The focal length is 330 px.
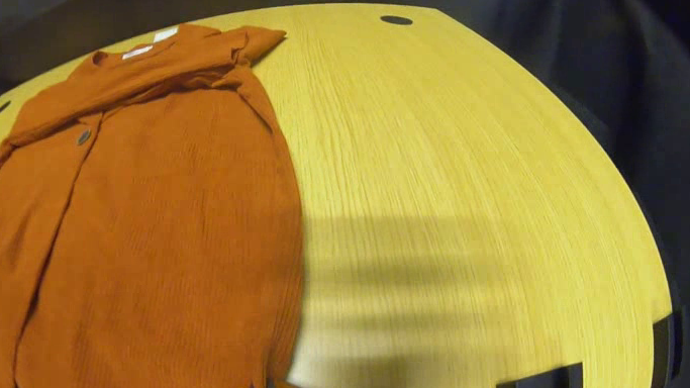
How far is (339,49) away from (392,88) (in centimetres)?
12.4

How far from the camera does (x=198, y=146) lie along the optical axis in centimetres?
25.0

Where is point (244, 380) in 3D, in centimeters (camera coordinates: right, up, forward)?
(-4.6, -10.7, 13.3)

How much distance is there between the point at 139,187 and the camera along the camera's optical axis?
0.218 m

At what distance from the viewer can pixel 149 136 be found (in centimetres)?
25.9

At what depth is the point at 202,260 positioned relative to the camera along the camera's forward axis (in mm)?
180

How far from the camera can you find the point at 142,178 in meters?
0.224

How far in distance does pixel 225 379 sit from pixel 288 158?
176 mm

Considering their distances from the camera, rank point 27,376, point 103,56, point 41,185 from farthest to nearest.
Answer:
point 103,56
point 41,185
point 27,376

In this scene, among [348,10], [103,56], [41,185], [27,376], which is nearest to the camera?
[27,376]

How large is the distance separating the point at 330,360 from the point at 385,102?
25.4 centimetres

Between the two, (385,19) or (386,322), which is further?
(385,19)

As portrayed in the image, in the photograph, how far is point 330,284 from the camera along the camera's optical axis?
0.177 meters

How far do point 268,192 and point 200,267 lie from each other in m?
0.074

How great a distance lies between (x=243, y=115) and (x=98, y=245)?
17.7 cm

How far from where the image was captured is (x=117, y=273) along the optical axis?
0.167m

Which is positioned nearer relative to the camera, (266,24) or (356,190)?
(356,190)

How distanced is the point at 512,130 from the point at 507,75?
15.9 centimetres

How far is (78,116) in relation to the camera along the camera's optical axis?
284 millimetres

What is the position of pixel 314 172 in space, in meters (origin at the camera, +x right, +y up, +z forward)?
(-0.021, 0.018, 0.235)

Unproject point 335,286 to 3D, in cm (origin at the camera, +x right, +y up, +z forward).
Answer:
(-0.4, -5.9, 17.7)

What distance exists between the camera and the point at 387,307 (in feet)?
0.557
